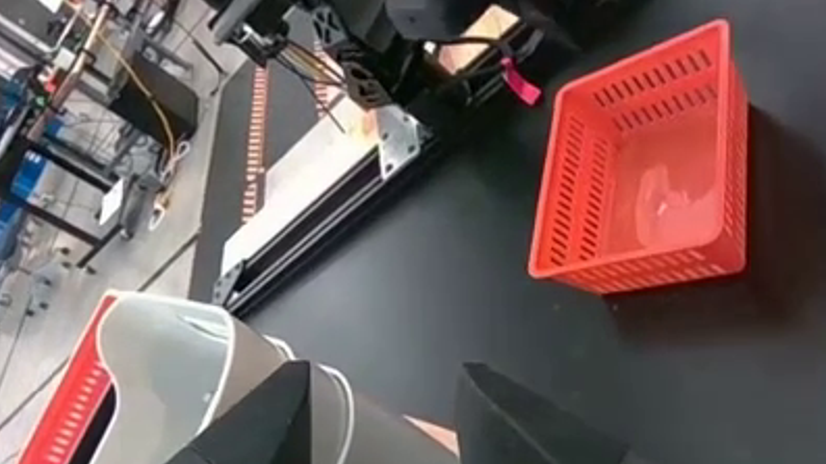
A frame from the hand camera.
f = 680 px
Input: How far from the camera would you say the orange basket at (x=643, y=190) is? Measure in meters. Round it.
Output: It's about 0.44 m away.
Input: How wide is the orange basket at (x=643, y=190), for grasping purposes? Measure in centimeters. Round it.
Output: Close to 11 cm.
